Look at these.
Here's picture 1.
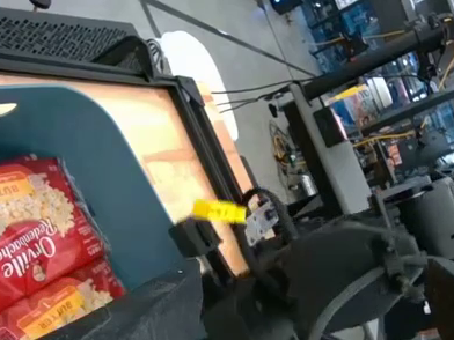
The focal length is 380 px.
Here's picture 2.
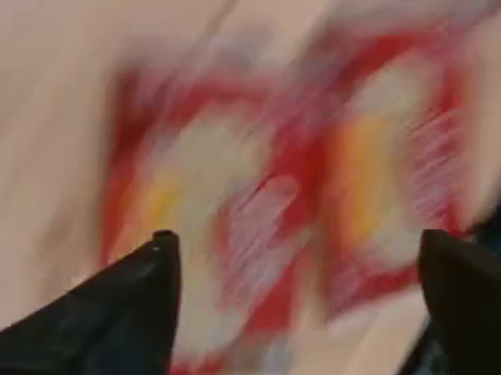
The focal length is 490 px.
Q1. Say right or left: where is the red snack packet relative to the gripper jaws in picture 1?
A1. left

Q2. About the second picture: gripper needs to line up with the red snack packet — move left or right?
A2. right

